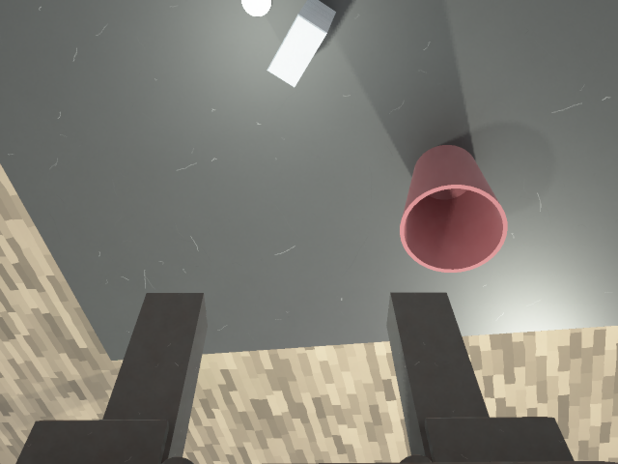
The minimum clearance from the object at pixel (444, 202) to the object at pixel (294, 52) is 11 cm.
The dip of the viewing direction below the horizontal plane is 56 degrees.
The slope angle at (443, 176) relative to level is 83 degrees.
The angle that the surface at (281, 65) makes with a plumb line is 90 degrees.
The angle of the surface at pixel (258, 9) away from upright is 90 degrees.
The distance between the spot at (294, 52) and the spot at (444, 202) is 19 cm.
